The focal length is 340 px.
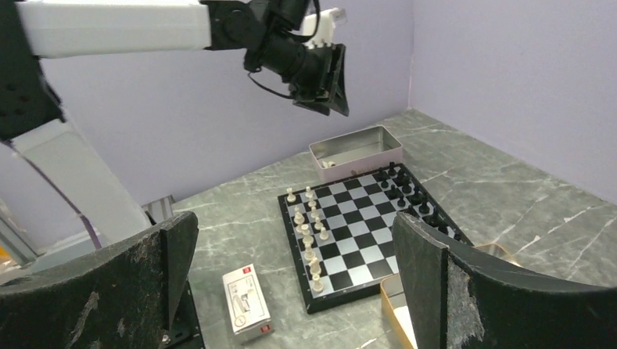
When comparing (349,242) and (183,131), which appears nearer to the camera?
(349,242)

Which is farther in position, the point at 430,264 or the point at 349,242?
the point at 349,242

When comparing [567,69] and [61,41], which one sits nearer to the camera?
[61,41]

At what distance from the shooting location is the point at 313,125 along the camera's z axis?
0.886m

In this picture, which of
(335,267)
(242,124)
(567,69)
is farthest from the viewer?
(242,124)

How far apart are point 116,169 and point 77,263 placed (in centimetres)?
72.6

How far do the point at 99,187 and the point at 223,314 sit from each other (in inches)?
10.34

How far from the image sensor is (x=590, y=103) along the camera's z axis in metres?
0.567

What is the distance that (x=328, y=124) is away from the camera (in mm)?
905

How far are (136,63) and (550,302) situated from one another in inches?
28.96

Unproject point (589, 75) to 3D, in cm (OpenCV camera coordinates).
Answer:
(46.2, -16.3, 55.6)

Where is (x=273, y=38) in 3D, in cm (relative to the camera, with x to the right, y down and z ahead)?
(-4.8, -18.4, 46.0)

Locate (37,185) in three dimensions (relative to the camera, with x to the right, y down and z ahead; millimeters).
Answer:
(-541, 21, 666)

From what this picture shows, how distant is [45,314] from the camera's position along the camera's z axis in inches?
2.48

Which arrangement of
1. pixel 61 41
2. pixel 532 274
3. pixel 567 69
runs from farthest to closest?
1. pixel 567 69
2. pixel 61 41
3. pixel 532 274

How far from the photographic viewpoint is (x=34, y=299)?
0.199 feet

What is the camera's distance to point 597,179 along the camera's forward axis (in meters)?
0.594

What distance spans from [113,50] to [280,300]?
40.6 cm

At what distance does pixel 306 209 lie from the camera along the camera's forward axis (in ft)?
2.207

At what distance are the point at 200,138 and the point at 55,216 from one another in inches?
13.46

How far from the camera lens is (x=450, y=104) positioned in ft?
2.803

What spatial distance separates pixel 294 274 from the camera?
567mm

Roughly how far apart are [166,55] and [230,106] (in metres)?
0.166
